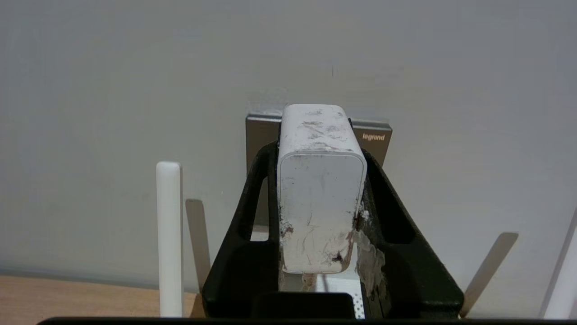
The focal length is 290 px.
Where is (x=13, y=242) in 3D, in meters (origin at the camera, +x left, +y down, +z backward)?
(0.258, 0.071, -0.272)

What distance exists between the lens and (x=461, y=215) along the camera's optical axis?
0.769 feet

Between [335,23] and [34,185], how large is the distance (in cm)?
25.9

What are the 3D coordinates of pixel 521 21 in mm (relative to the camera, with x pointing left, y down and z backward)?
(-128, -80, -159)

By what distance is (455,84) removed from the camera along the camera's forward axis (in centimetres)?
18.0

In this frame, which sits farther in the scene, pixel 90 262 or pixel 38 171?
pixel 90 262

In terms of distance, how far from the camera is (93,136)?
0.677 ft

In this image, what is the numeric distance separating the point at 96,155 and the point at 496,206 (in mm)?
310

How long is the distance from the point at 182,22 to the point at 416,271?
0.168 m

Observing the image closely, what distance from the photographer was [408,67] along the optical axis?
0.175m

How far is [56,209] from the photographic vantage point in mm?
248

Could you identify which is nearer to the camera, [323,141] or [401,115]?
[323,141]

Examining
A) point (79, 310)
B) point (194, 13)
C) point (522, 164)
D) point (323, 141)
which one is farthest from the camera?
point (79, 310)

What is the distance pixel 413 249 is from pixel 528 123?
0.592 ft

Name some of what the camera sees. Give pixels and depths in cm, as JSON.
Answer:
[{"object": "grey wall socket", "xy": [376, 135], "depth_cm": 18.8}, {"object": "adapter", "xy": [320, 194], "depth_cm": 10.3}]

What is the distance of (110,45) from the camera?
0.171 m

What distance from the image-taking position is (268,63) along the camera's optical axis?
0.575 feet

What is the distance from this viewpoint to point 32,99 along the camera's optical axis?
0.191m
